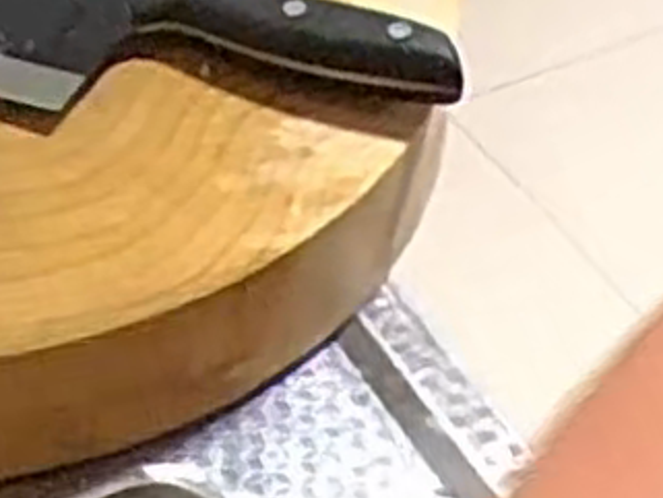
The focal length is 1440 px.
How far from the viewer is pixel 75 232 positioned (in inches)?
17.47

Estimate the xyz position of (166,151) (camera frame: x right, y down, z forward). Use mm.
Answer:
(-55, -32, 473)

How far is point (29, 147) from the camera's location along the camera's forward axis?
18.34 inches

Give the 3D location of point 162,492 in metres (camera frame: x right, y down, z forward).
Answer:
(-0.053, 0.077, 0.452)

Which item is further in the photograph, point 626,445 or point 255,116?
point 255,116

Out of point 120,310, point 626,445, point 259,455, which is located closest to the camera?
point 626,445

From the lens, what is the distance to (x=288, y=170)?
0.471 m

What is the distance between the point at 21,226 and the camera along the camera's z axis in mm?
443

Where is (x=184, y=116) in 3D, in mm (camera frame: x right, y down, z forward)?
(-50, -45, 484)

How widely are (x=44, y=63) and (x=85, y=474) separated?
0.462ft

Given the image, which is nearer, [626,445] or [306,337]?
[626,445]

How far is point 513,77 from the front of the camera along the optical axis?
1.840 metres

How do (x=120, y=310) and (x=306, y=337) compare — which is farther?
(x=306, y=337)

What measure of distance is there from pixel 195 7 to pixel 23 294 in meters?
0.134

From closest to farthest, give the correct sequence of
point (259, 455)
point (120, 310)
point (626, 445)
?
1. point (626, 445)
2. point (120, 310)
3. point (259, 455)

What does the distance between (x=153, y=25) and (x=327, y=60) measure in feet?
0.213

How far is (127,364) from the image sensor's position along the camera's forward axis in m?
0.427

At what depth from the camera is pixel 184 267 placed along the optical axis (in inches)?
17.06

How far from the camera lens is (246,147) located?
0.476 meters

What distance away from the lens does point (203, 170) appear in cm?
46.7

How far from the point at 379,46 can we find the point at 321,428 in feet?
0.421

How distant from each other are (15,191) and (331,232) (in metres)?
0.102
